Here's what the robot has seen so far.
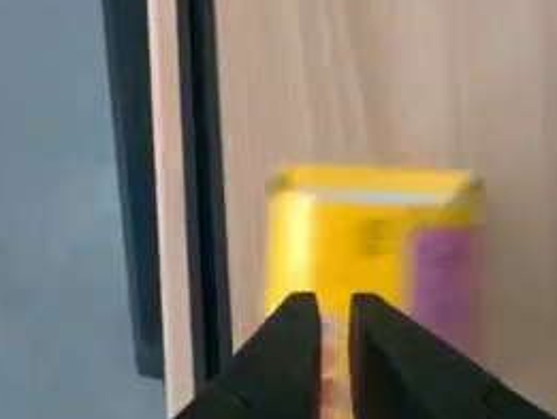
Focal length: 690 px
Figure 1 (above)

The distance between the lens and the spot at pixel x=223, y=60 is 26 cm.
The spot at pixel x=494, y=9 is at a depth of 23 cm.
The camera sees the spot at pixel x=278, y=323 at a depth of 9 cm.
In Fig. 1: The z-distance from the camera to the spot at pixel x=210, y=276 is 27 cm.
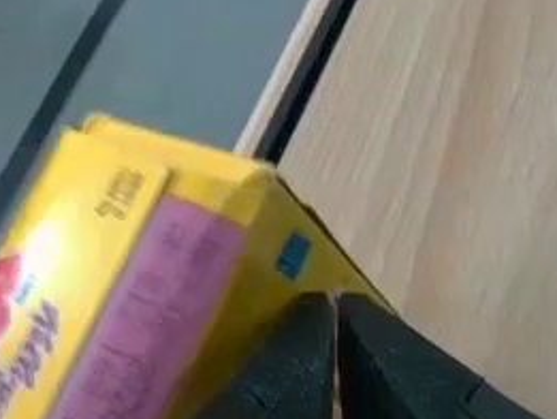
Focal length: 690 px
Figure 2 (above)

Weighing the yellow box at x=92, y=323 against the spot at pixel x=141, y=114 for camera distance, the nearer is the yellow box at x=92, y=323.
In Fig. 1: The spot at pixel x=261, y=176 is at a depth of 26 cm.
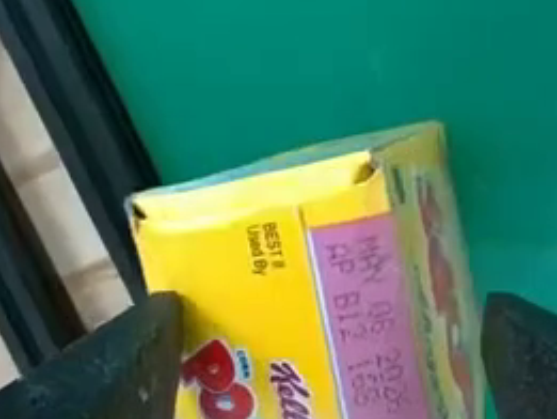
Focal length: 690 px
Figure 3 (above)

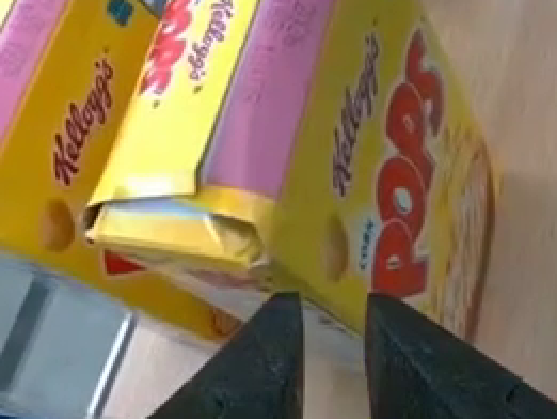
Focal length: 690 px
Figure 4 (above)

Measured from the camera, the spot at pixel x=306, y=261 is 11 cm away.
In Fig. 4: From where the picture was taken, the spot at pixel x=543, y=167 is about 22 cm away.
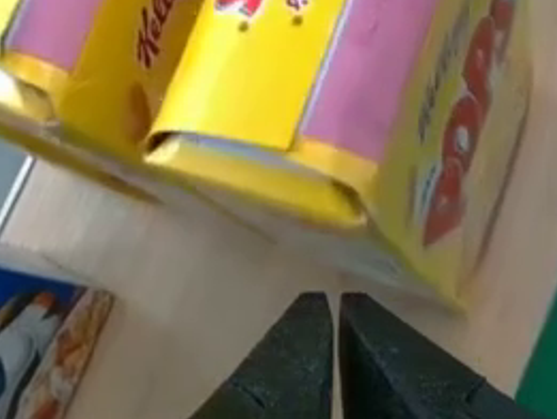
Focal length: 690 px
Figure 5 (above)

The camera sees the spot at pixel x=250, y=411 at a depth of 7 cm.
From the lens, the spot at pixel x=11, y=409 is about 22 cm away.
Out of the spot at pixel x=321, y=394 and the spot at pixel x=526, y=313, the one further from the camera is the spot at pixel x=526, y=313.
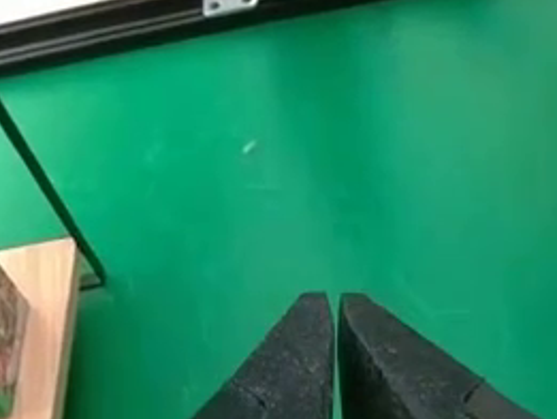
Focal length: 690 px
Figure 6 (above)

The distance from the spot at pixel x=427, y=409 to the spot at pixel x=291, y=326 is 3 cm.
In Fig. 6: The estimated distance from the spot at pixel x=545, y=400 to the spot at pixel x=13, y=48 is 55 cm.
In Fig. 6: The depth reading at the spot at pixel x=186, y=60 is 61 cm.
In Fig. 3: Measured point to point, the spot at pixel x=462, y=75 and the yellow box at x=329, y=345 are 13 cm apart.
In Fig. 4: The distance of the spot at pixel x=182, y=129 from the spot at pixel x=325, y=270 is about 3 cm.
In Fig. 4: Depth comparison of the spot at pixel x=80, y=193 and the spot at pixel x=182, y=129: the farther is the spot at pixel x=80, y=193.
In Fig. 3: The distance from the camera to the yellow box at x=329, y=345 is 10 cm.
